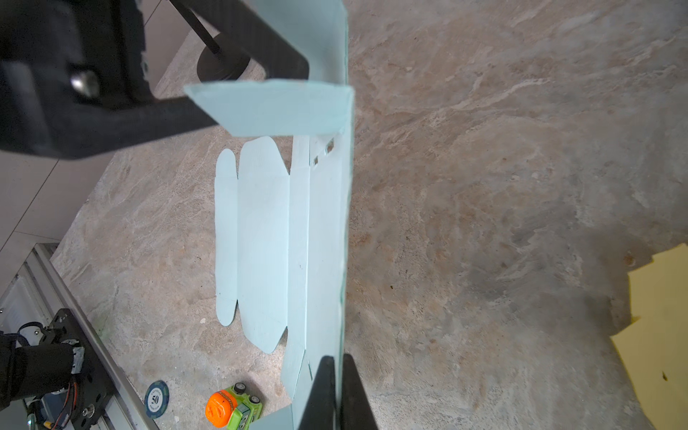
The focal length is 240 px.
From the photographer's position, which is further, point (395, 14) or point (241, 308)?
point (395, 14)

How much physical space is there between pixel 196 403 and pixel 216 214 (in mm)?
232

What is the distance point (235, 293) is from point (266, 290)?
0.186 ft

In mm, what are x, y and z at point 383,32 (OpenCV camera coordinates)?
(74, -267, 346)

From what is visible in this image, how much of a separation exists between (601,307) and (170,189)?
22.13 inches

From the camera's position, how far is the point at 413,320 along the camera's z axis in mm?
241

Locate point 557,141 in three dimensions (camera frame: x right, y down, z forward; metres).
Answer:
(0.222, -0.083, 0.237)

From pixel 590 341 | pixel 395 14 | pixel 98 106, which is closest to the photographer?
pixel 98 106

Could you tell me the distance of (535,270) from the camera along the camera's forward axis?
8.55 inches

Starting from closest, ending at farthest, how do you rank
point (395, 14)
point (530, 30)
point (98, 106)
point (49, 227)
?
point (98, 106)
point (530, 30)
point (395, 14)
point (49, 227)

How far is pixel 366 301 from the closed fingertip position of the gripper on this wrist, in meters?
0.171

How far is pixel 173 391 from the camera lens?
31.6cm

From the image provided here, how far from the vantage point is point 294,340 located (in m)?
0.232

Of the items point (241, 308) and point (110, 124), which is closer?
point (110, 124)

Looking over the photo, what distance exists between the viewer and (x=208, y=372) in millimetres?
305

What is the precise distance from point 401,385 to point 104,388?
40.9 cm

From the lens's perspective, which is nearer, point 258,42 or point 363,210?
point 258,42

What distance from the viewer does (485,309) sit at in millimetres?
223

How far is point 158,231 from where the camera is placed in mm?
403

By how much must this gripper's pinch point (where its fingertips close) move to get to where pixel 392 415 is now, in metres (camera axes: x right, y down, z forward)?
(0.058, 0.111, 0.132)

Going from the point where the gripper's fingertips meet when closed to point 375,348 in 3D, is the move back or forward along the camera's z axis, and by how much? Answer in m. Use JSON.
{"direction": "forward", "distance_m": 0.152}

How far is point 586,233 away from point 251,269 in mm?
344

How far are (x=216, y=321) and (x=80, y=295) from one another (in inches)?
12.60

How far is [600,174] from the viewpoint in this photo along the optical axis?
21.9 cm

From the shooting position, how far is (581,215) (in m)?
0.216

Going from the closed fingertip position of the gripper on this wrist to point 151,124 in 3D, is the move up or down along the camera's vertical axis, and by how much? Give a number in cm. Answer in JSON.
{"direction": "up", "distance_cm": 8.2}

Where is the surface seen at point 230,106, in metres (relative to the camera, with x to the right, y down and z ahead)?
(-0.035, -0.041, 0.084)
